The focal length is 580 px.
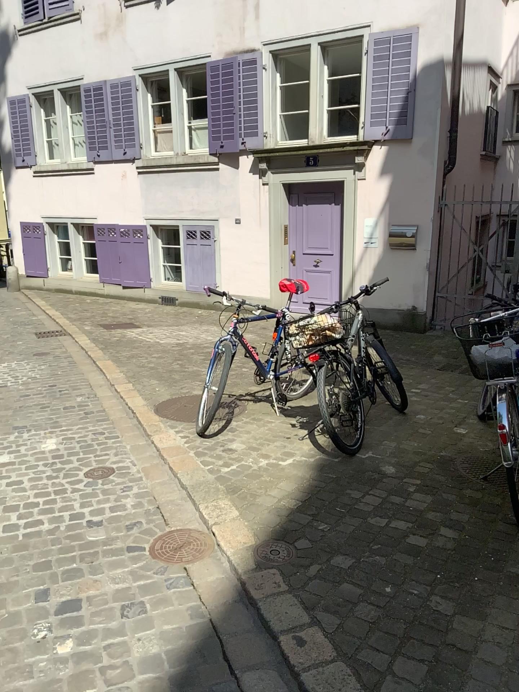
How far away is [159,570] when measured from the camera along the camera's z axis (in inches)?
96.7

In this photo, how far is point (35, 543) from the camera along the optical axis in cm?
268

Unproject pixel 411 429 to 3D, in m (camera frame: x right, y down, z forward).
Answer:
(1.08, 0.62, 4.16)

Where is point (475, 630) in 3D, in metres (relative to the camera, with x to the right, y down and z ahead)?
(0.76, 1.02, 2.06)

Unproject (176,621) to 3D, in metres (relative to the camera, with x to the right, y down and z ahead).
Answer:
(-0.31, 1.03, 2.14)

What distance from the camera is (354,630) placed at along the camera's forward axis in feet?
6.66

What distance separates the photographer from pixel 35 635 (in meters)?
2.08

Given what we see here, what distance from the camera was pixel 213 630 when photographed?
6.88 feet

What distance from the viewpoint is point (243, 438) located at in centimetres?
383

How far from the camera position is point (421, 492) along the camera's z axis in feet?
10.3

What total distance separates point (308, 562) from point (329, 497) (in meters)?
0.62

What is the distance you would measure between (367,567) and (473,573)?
1.44 feet

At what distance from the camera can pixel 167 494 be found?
3.12 metres

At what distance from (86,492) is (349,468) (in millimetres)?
1503

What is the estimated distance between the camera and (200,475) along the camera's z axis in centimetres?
330

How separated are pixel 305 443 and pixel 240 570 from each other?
4.63 ft
